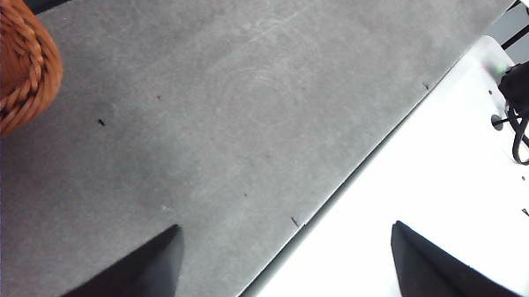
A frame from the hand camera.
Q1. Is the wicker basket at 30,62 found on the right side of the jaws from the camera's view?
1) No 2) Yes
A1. 1)

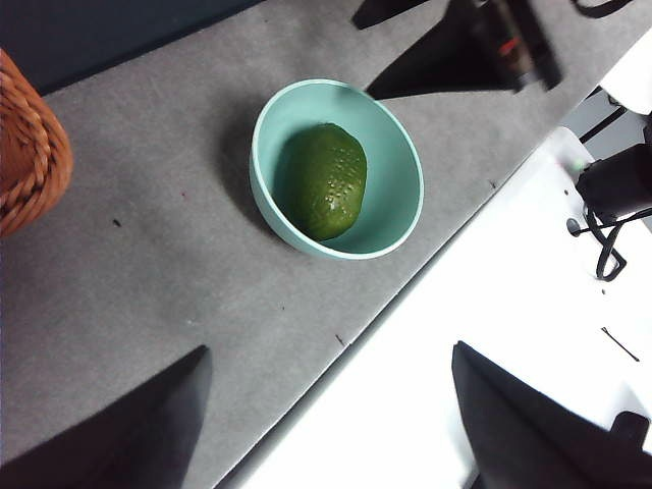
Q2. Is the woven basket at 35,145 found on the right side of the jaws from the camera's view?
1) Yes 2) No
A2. 2)

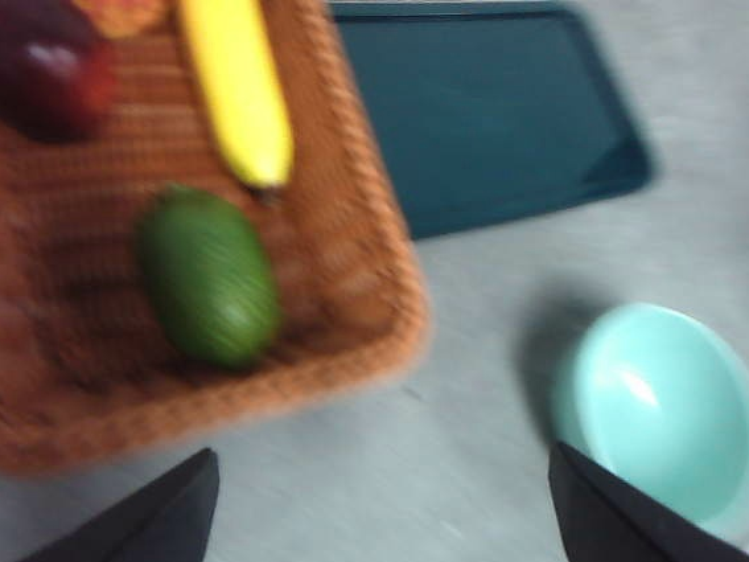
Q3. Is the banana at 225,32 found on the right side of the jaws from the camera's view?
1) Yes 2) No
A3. 2)

